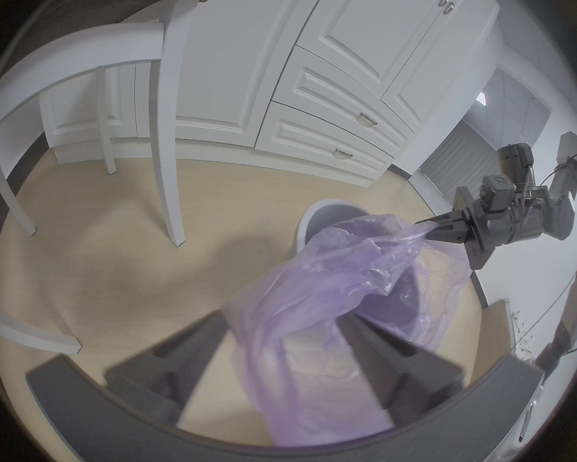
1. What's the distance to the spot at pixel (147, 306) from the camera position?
23.3 cm
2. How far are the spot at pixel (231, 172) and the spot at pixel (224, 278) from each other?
39.3 cm
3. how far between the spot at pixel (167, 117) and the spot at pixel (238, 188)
38.8 cm
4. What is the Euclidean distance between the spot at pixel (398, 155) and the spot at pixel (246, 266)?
99.1 cm
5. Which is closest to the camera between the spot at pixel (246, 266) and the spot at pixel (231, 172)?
The spot at pixel (246, 266)
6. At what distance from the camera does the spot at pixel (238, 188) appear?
51.9 cm
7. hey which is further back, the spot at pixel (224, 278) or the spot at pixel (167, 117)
The spot at pixel (224, 278)
